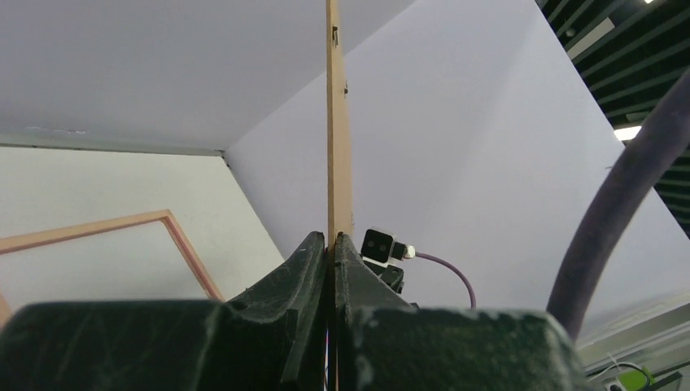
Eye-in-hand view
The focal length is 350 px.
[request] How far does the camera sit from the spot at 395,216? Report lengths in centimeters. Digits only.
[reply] 99
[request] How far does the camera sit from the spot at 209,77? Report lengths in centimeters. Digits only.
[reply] 73
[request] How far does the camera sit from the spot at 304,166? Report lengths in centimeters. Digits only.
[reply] 105
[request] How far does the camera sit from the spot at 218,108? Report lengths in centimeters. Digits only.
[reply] 86
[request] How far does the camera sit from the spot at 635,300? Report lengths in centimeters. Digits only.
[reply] 87
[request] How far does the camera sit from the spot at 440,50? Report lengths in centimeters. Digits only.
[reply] 93
